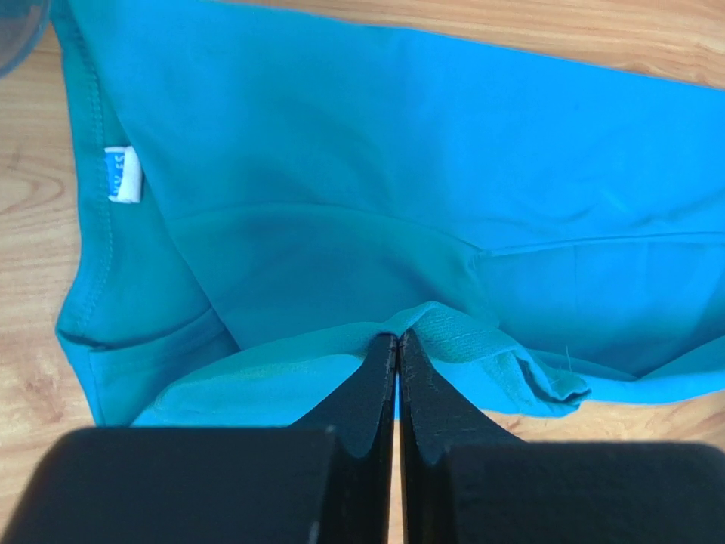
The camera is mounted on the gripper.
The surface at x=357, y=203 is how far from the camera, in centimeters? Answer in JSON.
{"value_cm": 26.9}
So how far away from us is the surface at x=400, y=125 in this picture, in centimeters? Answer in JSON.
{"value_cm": 26.9}
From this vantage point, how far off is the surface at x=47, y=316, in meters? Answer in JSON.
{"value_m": 0.242}
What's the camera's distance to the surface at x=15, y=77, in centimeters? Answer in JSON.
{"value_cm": 22.0}
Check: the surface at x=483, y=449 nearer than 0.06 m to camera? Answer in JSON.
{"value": true}
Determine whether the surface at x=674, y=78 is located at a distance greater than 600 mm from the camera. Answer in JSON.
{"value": false}
